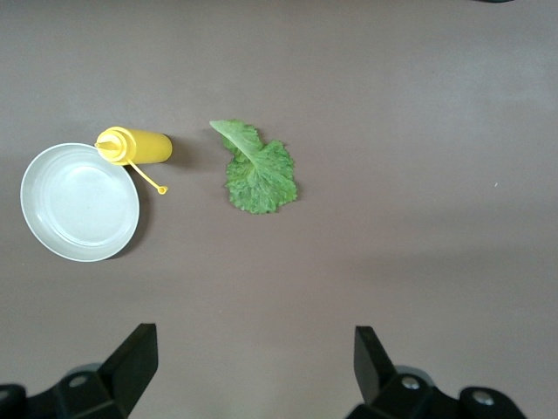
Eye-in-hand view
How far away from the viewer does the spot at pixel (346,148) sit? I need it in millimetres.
About 544 mm from the camera.
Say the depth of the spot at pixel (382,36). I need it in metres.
0.510 m, roughly.
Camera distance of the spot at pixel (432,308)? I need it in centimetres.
58.7 cm, roughly.
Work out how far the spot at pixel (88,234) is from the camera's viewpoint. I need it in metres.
I'd say 0.577 m.
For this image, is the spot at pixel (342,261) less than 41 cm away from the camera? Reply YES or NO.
NO
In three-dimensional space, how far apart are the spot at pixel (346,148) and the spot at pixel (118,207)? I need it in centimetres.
Approximately 39.2 cm.
